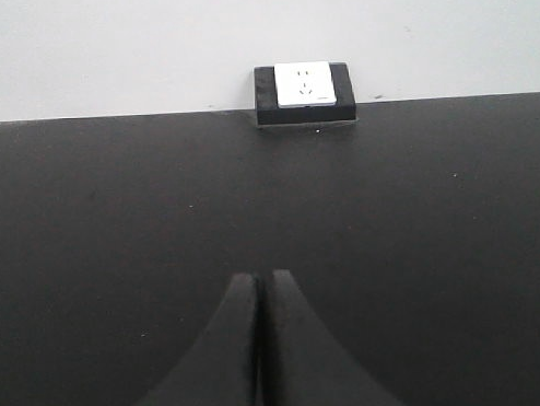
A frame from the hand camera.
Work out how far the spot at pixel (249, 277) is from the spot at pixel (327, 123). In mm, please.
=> ~688 mm
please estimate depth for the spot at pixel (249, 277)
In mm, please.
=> ~110 mm
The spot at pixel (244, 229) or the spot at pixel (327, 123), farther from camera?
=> The spot at pixel (327, 123)
